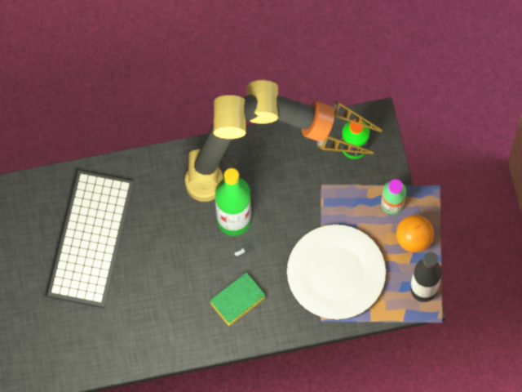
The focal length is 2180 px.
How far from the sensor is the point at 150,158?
495.0cm

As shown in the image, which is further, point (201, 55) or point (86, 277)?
point (201, 55)

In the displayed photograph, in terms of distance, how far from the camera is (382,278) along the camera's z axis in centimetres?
483.8

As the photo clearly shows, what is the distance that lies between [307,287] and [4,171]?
3.731ft

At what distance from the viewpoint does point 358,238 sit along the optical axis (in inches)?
191.80

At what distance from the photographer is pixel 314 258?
15.970 feet

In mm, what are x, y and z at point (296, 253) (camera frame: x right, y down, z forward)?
(79, 128, 4860)

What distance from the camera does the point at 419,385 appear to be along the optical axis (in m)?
5.452

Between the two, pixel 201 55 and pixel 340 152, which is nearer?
pixel 340 152

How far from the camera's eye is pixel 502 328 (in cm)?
549.8

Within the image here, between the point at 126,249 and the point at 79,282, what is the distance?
13.2 centimetres

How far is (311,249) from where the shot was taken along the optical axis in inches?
191.67

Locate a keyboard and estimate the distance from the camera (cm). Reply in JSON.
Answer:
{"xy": [90, 239], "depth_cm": 487.2}

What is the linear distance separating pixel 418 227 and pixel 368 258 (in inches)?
5.37

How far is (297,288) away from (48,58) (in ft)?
4.086

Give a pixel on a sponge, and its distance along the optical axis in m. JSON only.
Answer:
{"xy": [237, 299], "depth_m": 4.814}

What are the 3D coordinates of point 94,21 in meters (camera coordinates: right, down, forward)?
(-0.441, -0.460, 5.774)

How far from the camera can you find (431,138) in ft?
18.579

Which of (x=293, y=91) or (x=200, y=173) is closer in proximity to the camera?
(x=200, y=173)
